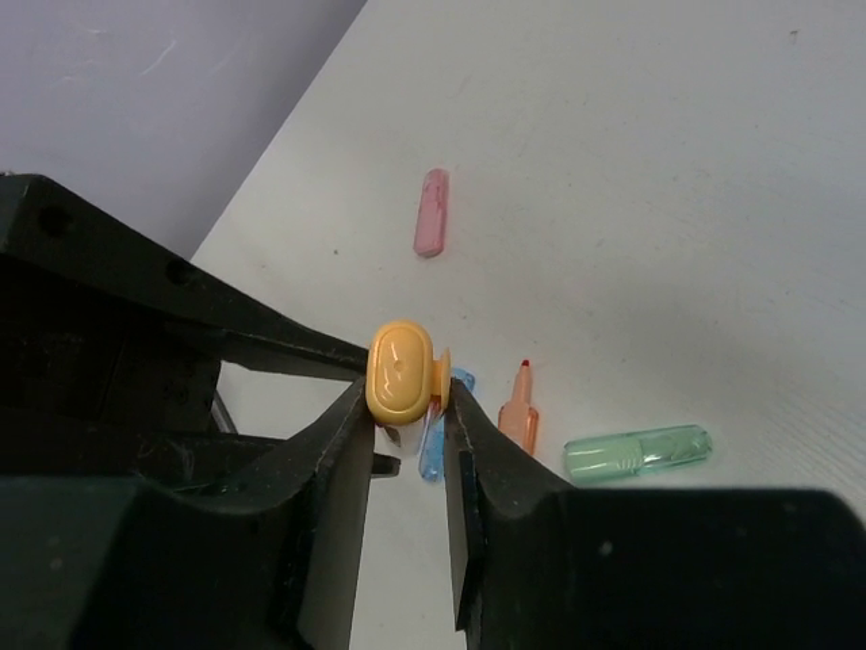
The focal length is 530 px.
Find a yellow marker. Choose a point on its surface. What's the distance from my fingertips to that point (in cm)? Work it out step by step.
Where the fingertips would meet: at (410, 392), depth ≈ 14.9 cm
Yellow marker: at (407, 379), depth ≈ 11.5 cm
Ahead = object depth − fingertip depth = 11.5 − 14.9 = -3.4 cm
Right of the fingertips ≈ 0.1 cm
Down from the fingertips ≈ -0.6 cm
Straight-line distance = √(ahead² + right² + down²) = √((-3.4)² + 0.1² + (-0.6)²) = 3.5 cm
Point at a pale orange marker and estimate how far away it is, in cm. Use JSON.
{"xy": [518, 419], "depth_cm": 35.9}
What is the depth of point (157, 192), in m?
0.702
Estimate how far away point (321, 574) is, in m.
0.077
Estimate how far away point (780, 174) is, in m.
0.322
